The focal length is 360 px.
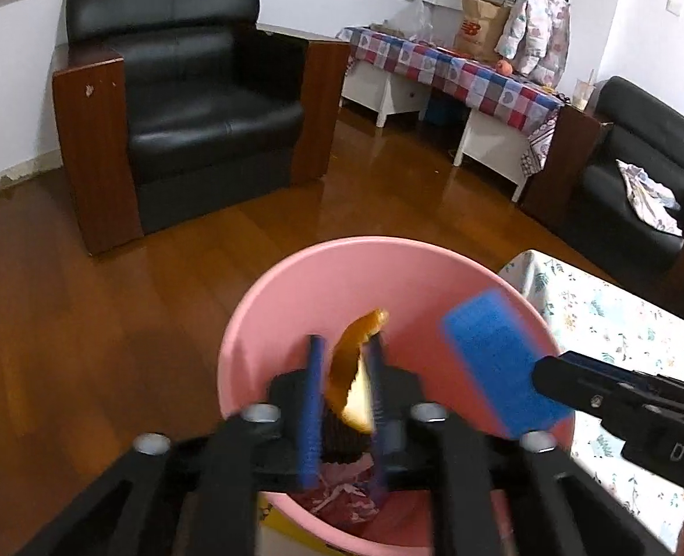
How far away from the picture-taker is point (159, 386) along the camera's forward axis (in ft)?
2.179

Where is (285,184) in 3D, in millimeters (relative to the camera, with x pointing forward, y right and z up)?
(1228, -200, 328)

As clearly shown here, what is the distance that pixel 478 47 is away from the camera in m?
1.494

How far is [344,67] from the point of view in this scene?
102.0 centimetres

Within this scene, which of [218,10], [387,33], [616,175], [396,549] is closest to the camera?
[396,549]

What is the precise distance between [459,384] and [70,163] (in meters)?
0.909

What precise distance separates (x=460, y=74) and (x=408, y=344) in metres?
1.527

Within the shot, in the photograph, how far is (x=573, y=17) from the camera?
1242 mm

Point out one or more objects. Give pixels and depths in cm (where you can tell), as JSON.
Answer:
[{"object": "black armchair", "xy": [191, 102], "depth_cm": 90.8}, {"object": "wooden floor", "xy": [52, 311], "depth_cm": 70.7}, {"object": "checked-cloth table", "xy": [453, 67], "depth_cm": 139.9}, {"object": "pink bin", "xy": [296, 294], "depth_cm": 25.1}, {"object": "orange peel", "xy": [351, 375]}]

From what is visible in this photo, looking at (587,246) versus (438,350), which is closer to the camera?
(438,350)

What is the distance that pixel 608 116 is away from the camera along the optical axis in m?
1.315

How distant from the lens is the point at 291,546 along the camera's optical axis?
31.8 cm

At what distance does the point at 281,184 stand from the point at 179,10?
803 mm

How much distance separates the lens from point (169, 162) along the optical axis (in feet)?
2.696

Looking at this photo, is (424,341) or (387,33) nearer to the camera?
(424,341)

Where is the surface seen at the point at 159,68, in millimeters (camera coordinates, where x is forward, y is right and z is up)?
(977, -643, 716)

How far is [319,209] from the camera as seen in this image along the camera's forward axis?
1217 millimetres

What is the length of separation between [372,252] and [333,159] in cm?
134.2
